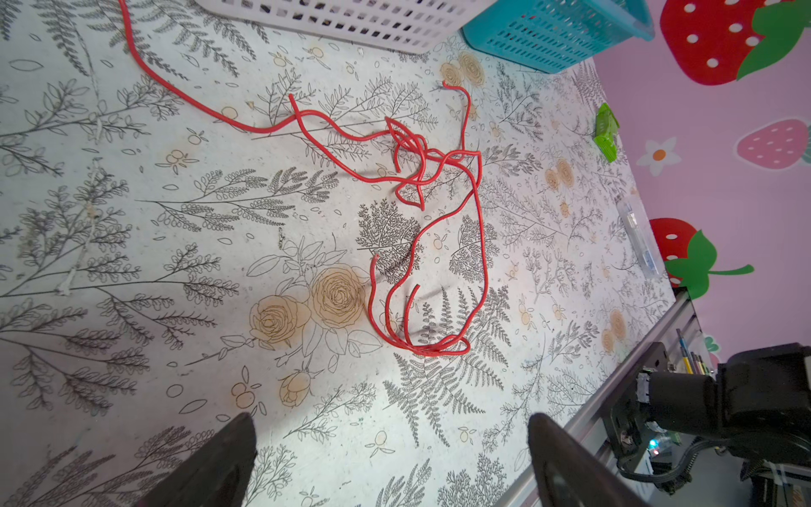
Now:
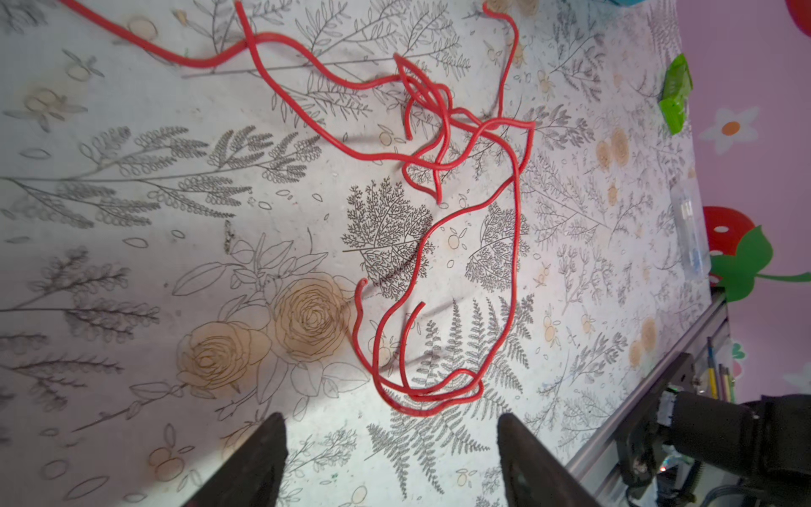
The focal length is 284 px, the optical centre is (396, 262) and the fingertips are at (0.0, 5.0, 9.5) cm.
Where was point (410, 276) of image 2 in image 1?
[407, 268]
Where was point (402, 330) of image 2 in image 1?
[404, 308]
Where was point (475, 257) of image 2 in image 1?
[456, 255]
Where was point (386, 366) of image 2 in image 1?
[394, 335]
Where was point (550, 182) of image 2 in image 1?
[509, 200]
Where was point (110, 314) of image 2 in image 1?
[209, 287]
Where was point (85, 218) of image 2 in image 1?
[196, 225]
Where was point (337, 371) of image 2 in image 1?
[358, 337]
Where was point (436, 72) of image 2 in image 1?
[414, 127]
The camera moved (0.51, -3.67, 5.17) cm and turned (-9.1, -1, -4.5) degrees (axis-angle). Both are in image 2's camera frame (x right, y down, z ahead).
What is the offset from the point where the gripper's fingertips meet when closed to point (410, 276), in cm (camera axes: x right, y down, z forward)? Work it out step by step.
Same point in image 1: (407, 268)
Lens distortion: small
Without the rotation = (407, 268) rotated by (9.1, 1, 4.5) degrees = (413, 224)
Disparity in y = 224 − 276 = -52 px
Pixels from centre = 224 − 262 = -38 px
Depth = (focal length × move down − pixels from centre × move ahead) ÷ disparity = (284 × (-3.67) − (-38) × 5.17) ÷ (-52) = (-1042.28 − (-196.46)) ÷ (-52) = -845.82 ÷ (-52) = 16.3 cm
Right of the camera = (x − centre x) × depth ÷ focal length = (410 − 396) × 16.3 ÷ 284 = 0.8 cm
Down from the camera = (y − centre y) × depth ÷ focal length = (276 − 262) × 16.3 ÷ 284 = 0.8 cm
Offset = (right, down, depth) − fingertips = (0.8, 0.8, 16.3) − (0.0, 5.0, 9.5) = (0.8, -4.2, 6.8) cm
Between the fingers? no
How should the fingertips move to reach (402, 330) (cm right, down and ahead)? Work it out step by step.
Same point in image 1: (404, 308)
Lens distortion: small
Without the rotation = (404, 308) rotated by (9.1, 1, 4.5) degrees = (407, 263)
Disparity in y = 263 − 330 = -67 px
Pixels from centre = 263 − 262 = 1 px
Depth = (focal length × move down − pixels from centre × move ahead) ÷ disparity = (284 × (-3.67) − 1 × 5.17) ÷ (-67) = (-1042.28 − 5.17) ÷ (-67) = -1047.45 ÷ (-67) = 15.6 cm
Right of the camera ≈ 0.4 cm
Down from the camera ≈ 3.5 cm
Offset = (right, down, depth) − fingertips = (0.4, 3.5, 15.6) − (0.0, 5.0, 9.5) = (0.4, -1.5, 6.1) cm
Between the fingers? no
